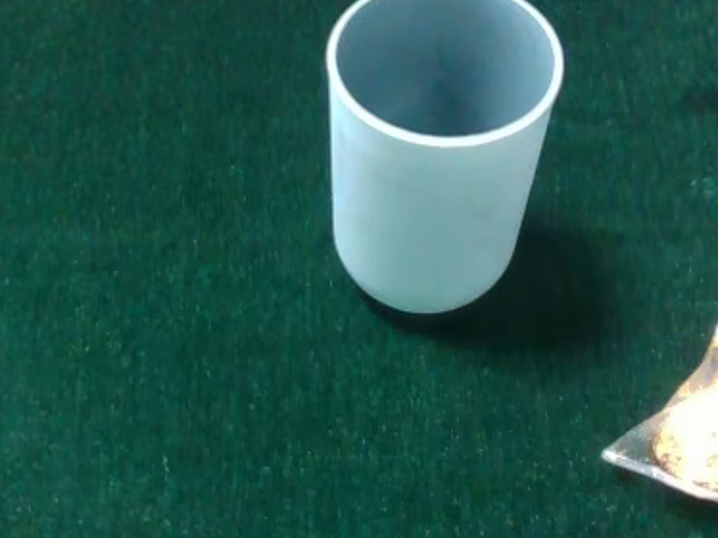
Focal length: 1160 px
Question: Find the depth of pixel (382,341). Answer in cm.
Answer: 42.5 centimeters

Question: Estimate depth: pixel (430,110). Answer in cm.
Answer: 42.2 centimeters

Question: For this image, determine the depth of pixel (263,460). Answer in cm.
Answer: 39.5 centimeters

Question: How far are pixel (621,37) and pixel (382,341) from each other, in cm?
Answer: 18.9 centimeters

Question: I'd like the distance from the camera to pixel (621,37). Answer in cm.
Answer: 52.0 centimeters

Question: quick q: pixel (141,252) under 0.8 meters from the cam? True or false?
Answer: true

